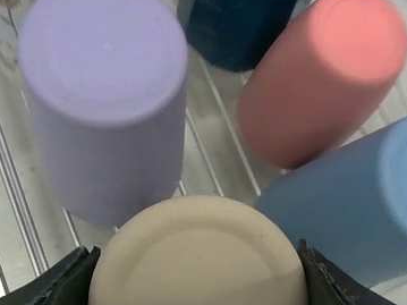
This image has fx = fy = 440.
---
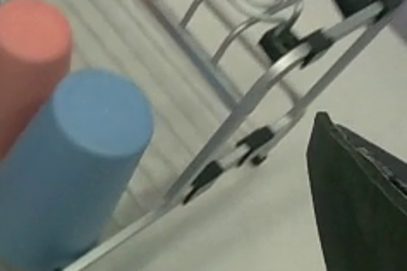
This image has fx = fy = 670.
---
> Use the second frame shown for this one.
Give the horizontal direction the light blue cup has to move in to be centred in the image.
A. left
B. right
B
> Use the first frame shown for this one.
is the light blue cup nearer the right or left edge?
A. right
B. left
A
